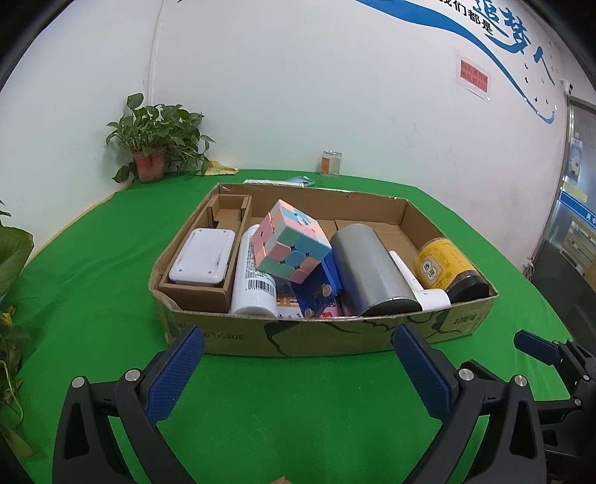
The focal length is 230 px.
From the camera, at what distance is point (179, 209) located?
0.572 metres

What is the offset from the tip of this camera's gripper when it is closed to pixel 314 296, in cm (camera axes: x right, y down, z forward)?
(1.9, 0.8, 12.5)

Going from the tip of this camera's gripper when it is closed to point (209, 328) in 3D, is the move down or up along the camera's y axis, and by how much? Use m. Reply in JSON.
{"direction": "down", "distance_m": 0.035}

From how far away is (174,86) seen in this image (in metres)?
0.721

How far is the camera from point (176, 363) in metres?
0.076

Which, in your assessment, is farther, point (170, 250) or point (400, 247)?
point (400, 247)

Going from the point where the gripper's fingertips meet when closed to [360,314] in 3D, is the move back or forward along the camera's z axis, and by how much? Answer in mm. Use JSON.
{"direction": "forward", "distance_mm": 92}

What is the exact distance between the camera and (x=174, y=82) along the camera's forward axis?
27.95 inches

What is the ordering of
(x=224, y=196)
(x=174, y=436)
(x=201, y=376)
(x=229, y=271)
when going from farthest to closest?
(x=224, y=196) → (x=229, y=271) → (x=201, y=376) → (x=174, y=436)

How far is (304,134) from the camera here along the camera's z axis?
92.3cm

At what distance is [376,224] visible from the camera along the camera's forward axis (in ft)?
1.775

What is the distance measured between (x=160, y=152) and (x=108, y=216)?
1.279 ft

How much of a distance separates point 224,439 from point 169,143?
0.942 m

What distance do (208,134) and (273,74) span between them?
1.324 ft

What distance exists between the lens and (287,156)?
97.4 cm

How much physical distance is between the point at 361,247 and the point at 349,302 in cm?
8.2

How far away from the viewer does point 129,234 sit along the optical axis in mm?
438

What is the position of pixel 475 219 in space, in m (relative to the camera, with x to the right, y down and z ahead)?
(1.232, -0.270, 1.221)

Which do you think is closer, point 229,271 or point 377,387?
point 377,387

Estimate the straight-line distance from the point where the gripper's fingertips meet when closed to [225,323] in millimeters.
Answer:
103

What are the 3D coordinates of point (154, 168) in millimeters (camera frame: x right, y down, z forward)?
(-606, -381, 773)

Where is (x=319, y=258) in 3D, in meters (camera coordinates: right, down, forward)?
(0.024, 0.001, 0.256)

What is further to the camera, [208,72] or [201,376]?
[208,72]

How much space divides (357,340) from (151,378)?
210 millimetres

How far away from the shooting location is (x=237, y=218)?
1.413 feet

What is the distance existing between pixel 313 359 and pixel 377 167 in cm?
103.5

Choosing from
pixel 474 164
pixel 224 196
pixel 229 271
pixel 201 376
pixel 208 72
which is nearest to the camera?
pixel 201 376
